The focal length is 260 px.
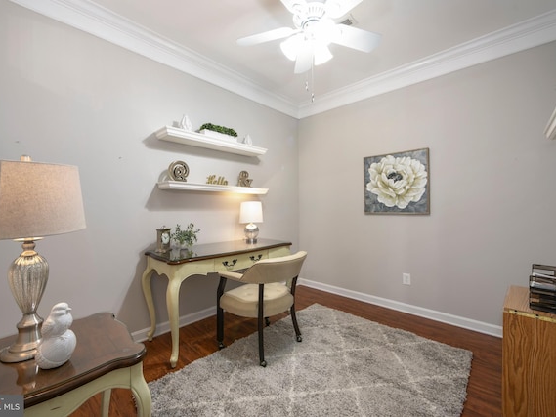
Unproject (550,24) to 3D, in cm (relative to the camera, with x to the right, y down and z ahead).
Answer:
(215, -145, 211)

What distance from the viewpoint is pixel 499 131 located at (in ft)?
7.72

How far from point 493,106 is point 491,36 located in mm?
605

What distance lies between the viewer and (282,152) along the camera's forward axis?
11.8ft

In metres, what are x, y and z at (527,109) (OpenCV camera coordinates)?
(2.10, -0.83, 2.24)

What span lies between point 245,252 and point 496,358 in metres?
2.11

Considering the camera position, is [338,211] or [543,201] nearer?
[543,201]

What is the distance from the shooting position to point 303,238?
3.79 m

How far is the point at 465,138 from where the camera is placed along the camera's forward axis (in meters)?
2.52

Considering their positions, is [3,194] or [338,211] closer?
[3,194]

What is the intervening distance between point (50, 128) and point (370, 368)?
284 centimetres

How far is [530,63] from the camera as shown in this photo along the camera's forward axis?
2.23 metres

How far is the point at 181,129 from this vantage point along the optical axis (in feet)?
7.32

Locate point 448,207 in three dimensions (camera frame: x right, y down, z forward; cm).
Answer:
(168, -1, 261)

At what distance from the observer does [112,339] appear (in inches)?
39.6

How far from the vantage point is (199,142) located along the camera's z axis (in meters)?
2.42

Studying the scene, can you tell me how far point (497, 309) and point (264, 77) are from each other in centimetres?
329

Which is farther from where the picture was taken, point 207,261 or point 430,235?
point 430,235

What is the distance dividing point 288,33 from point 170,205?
172 centimetres

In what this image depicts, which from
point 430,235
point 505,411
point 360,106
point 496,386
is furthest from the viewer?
point 360,106

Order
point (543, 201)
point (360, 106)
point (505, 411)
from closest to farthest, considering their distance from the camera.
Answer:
point (505, 411) → point (543, 201) → point (360, 106)

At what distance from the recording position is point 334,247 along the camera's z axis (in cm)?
344

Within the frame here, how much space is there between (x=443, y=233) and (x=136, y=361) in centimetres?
280
